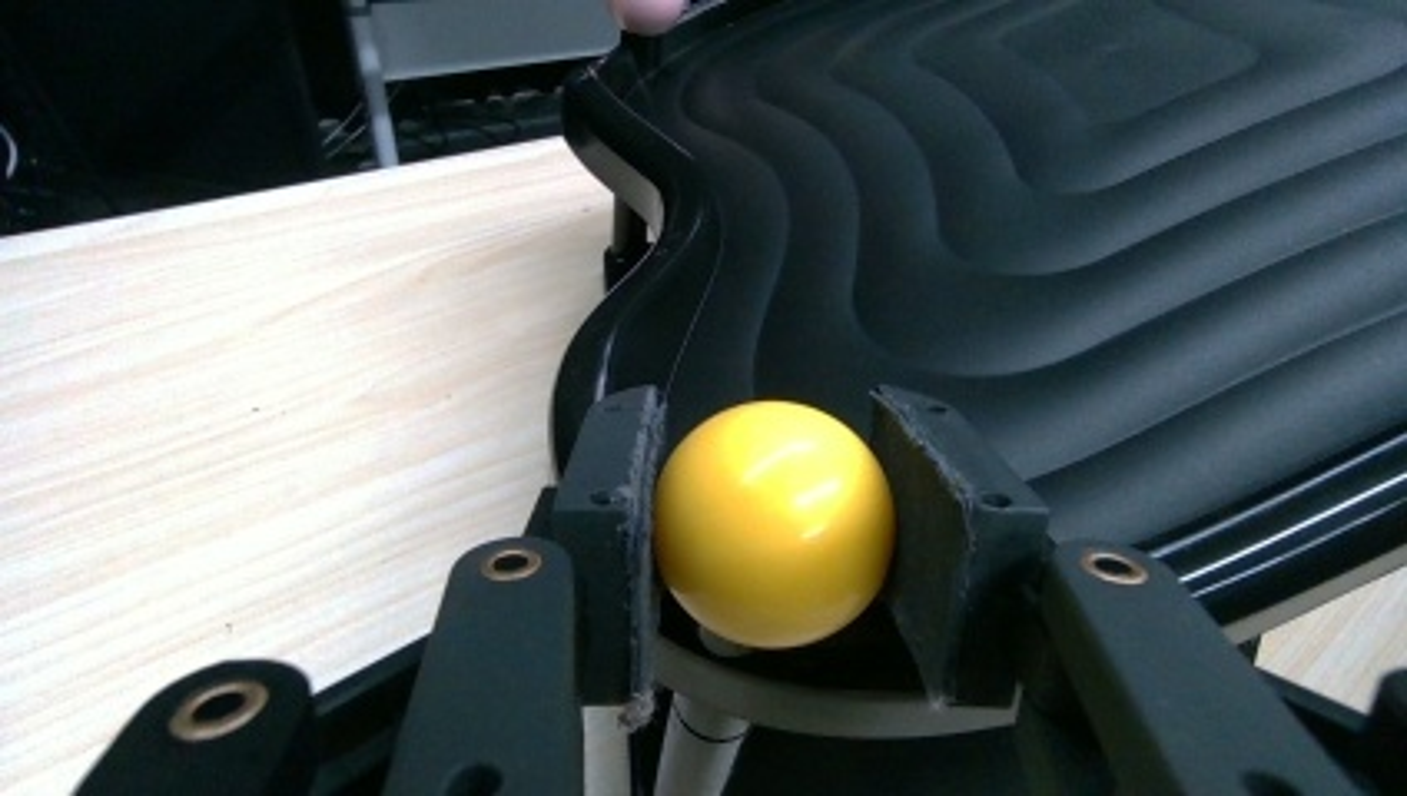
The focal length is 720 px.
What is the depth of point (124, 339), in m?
0.291
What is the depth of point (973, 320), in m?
0.155
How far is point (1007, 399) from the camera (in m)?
0.135
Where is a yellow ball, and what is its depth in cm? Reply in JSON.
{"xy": [774, 505], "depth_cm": 8.5}
